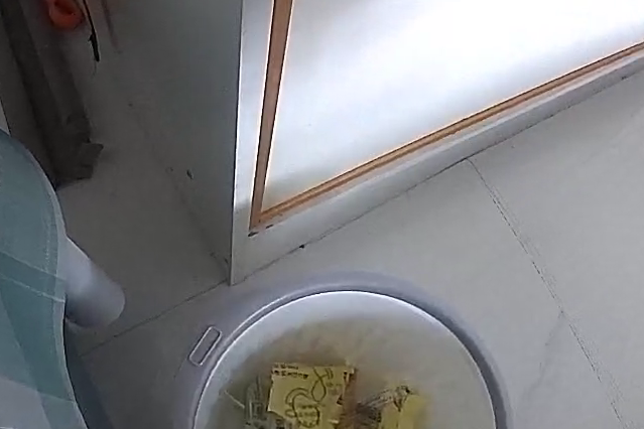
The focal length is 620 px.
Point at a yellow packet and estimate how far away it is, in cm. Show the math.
Position in the image: (304, 395)
Endpoints: (270, 384), (342, 405)
Apparent size = sqrt((342 - 270)^2 + (405 - 384)^2) = 75 px
Real size ≈ 6.4 cm
Distance = focal length * real size / apparent size = 620 * 6.4 / 75 = 52.9 cm
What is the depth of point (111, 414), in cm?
57.2
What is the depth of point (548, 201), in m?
0.621
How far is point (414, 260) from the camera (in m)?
0.600
